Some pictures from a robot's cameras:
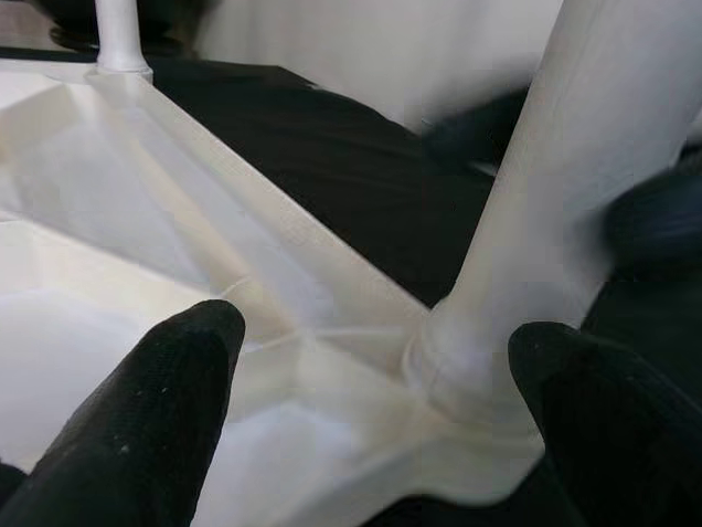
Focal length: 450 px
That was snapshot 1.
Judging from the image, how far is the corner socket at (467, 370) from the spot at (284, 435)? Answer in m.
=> Approximately 0.060m
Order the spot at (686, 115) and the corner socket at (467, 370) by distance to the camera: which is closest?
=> The spot at (686, 115)
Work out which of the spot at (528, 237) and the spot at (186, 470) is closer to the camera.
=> The spot at (186, 470)
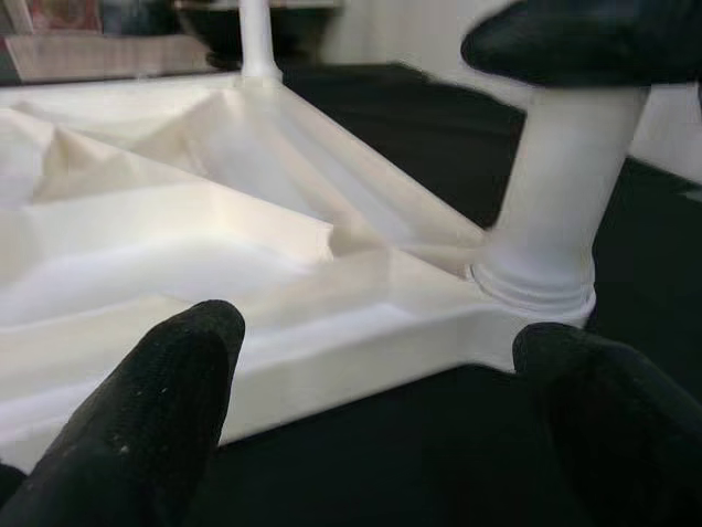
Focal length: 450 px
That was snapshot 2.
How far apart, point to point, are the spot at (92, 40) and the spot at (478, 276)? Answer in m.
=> Approximately 0.998m
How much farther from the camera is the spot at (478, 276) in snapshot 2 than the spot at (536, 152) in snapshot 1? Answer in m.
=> 0.106m
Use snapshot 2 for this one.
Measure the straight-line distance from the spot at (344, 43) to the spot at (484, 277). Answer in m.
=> Approximately 0.823m
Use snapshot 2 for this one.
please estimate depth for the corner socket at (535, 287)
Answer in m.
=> Approximately 0.186m
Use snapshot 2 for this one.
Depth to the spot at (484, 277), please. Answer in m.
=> Approximately 0.198m
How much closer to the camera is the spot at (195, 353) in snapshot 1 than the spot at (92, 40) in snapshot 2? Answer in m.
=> 0.815m
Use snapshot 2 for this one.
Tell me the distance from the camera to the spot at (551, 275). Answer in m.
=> Approximately 0.184m
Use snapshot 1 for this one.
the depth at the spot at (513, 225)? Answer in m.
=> Approximately 0.103m
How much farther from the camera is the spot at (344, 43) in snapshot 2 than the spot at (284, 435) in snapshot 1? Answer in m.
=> 0.752m
